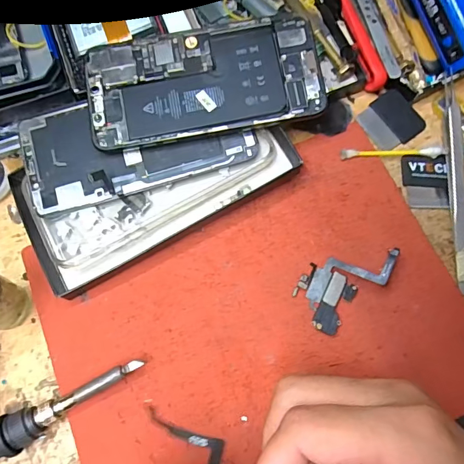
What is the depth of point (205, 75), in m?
0.279
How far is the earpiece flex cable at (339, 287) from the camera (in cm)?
26.8
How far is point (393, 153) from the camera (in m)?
0.295
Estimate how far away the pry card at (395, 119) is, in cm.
31.2
